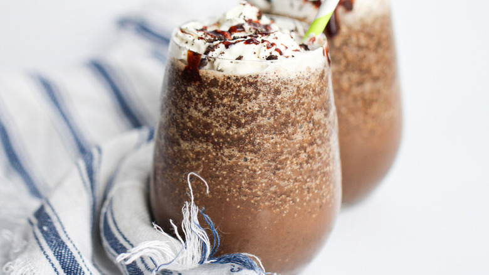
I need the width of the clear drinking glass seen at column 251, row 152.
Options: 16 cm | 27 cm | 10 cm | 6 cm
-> 10 cm
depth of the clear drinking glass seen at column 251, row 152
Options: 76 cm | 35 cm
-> 35 cm
